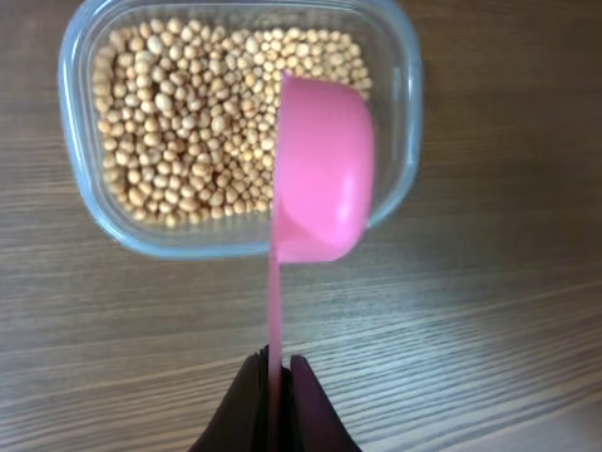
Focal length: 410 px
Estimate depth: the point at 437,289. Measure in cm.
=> 33.1
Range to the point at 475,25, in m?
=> 0.288
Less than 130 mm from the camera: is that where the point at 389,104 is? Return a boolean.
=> false
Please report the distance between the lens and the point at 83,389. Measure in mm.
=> 249
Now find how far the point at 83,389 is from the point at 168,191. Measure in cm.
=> 15.7
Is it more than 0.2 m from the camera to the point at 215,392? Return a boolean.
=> true
